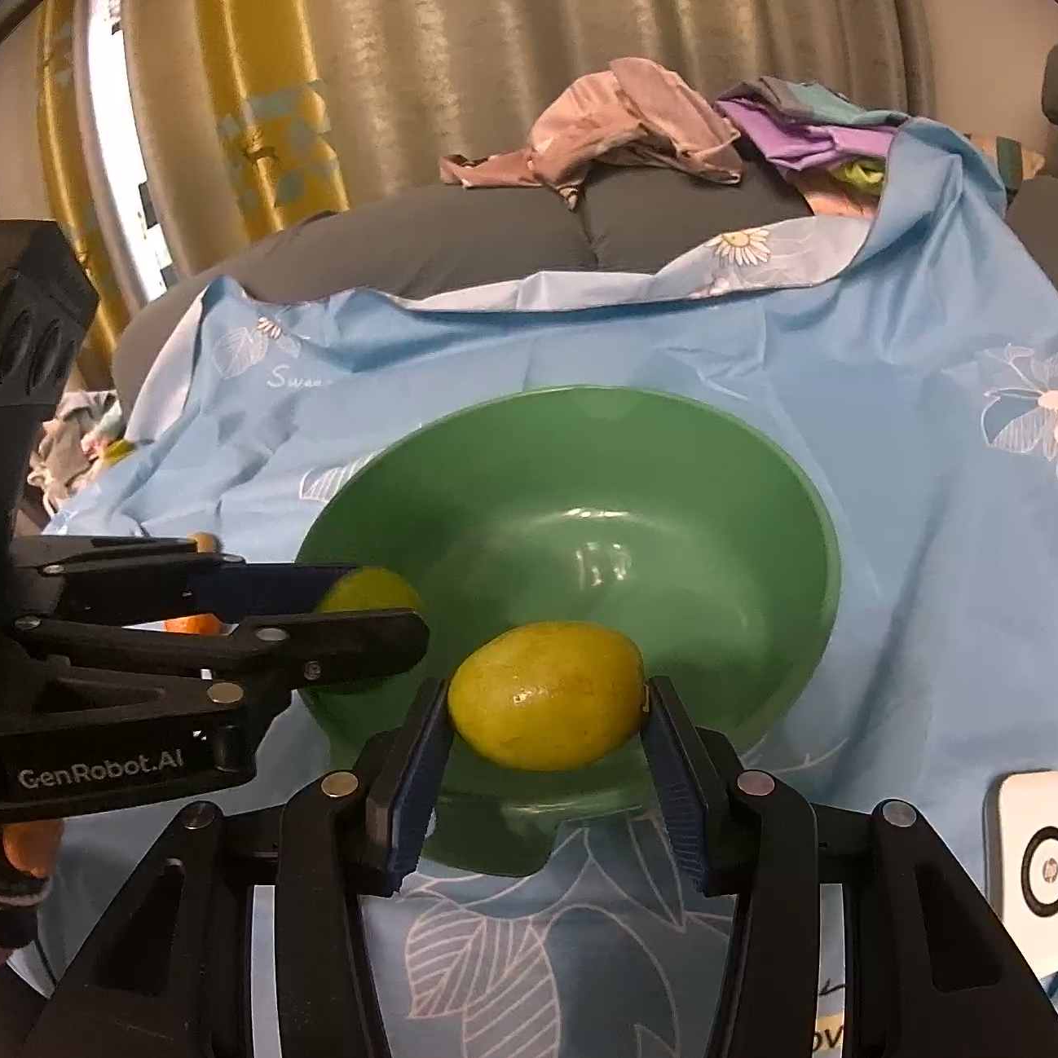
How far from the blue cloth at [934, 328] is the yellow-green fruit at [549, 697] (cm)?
56
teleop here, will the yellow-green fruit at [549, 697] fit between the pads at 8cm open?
Yes.
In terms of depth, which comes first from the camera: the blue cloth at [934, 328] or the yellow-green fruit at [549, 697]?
yellow-green fruit
